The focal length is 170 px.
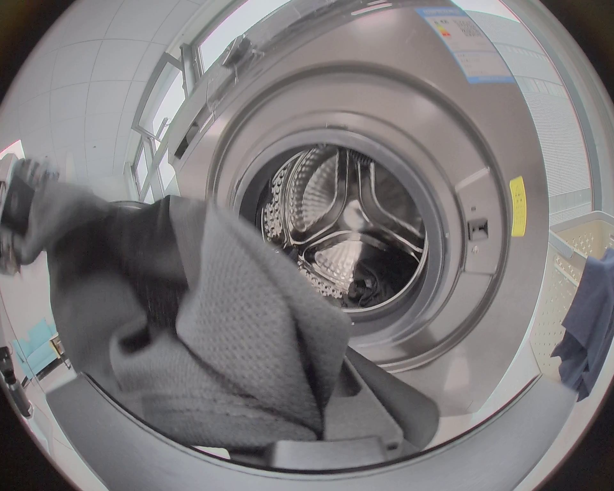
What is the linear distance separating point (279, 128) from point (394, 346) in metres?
0.334

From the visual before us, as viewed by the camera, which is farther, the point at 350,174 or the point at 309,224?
the point at 309,224

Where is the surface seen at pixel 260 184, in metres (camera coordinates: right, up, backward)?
(-0.075, 0.095, -0.251)

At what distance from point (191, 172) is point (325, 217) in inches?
14.45

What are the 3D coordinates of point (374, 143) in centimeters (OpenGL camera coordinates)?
(6.3, 9.6, -13.6)

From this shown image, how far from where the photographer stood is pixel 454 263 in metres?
0.136

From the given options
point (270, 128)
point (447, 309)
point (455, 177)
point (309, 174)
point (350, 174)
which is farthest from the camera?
point (309, 174)

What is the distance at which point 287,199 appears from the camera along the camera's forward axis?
55.5 cm

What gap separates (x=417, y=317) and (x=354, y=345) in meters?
0.112

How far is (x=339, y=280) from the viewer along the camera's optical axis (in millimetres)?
535

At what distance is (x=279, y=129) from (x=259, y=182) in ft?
0.286

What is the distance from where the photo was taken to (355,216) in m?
0.447

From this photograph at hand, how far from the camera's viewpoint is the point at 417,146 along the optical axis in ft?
0.404

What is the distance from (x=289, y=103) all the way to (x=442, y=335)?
0.347 metres

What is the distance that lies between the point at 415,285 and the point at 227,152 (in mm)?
349

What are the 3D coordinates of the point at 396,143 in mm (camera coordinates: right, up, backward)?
(83, 96, -131)

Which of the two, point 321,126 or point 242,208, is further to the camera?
point 242,208

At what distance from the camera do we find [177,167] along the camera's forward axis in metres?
0.297

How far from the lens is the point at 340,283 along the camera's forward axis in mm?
531

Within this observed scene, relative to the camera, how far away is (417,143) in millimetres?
122

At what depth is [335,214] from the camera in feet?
1.550

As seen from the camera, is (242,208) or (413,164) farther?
(242,208)

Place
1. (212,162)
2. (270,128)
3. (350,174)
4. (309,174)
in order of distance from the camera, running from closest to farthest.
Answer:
1. (270,128)
2. (212,162)
3. (350,174)
4. (309,174)
